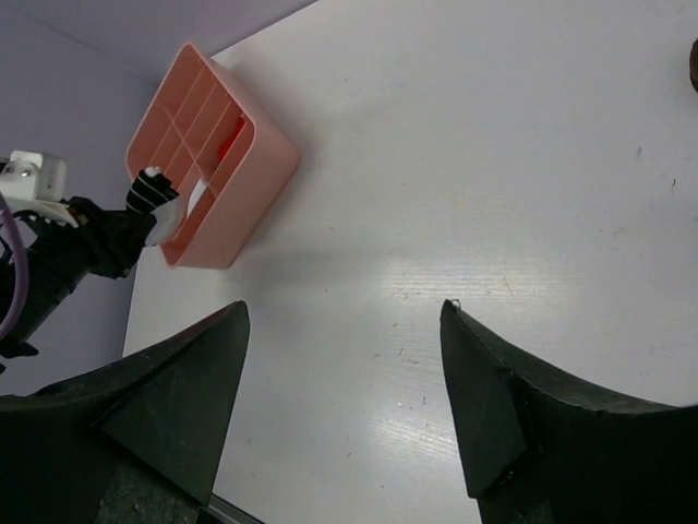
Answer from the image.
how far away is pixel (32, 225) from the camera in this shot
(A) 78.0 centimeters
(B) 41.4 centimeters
B
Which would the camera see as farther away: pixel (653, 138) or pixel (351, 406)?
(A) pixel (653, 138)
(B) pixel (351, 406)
B
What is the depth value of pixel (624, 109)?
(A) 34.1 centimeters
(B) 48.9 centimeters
A
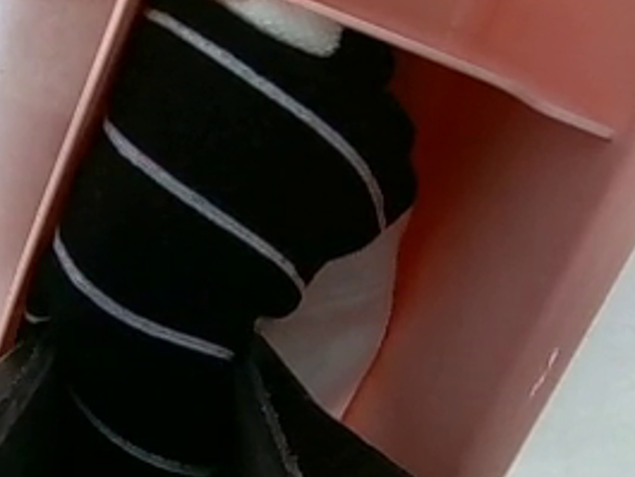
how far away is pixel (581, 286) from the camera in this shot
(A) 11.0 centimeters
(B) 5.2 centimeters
A
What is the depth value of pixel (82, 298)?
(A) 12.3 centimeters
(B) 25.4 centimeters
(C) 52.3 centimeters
A
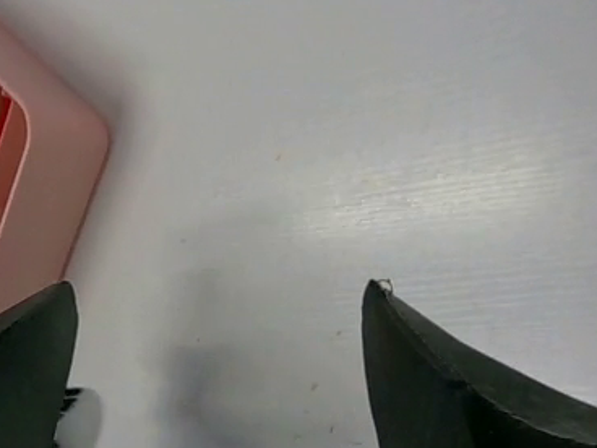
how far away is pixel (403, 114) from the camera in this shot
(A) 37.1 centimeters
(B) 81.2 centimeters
A
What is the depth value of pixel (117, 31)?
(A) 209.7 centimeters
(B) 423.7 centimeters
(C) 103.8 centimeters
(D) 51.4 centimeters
D
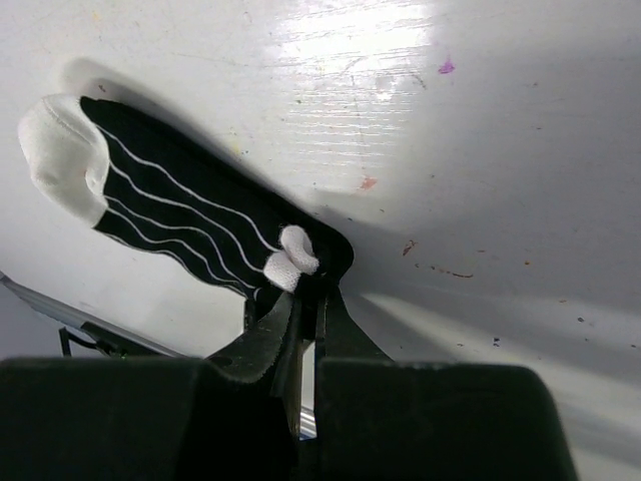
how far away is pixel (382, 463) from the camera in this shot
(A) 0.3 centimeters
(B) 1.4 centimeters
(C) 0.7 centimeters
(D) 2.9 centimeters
D
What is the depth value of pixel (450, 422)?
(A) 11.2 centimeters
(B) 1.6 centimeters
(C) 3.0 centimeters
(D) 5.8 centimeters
C
